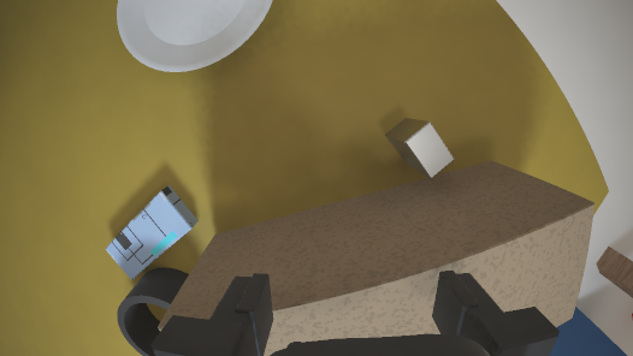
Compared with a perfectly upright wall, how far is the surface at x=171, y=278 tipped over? 0°
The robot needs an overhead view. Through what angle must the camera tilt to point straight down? 14°
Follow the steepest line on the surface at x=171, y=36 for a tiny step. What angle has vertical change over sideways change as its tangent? 1°
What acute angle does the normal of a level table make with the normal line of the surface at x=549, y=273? 0°
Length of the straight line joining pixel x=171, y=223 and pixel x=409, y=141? 19 centimetres
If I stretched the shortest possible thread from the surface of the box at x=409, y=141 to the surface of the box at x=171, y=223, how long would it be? 17 centimetres
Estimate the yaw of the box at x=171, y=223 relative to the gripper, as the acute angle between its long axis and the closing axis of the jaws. 35°
